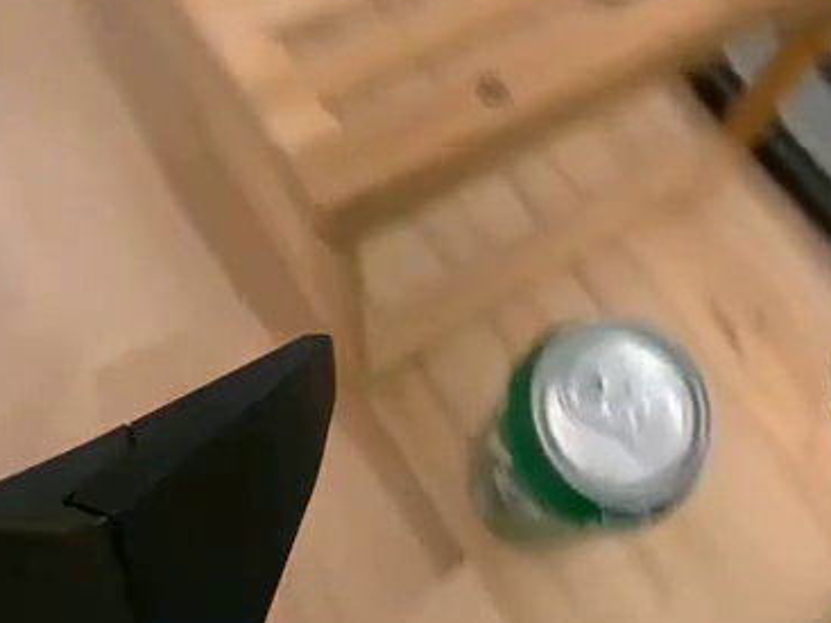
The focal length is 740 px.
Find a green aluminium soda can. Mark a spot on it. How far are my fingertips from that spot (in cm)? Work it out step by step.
Where the fingertips would meet: at (599, 359), depth ≈ 10.9 cm
Green aluminium soda can: at (589, 454), depth ≈ 20.8 cm
Ahead = object depth − fingertip depth = 20.8 − 10.9 = 9.9 cm
Right of the fingertips ≈ 0.7 cm
Down from the fingertips ≈ 4.3 cm
Total distance = √(ahead² + right² + down²) = √(9.9² + 0.7² + 4.3²) = 10.8 cm
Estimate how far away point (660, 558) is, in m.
0.31
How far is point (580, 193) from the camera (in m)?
0.39
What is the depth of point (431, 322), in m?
0.34
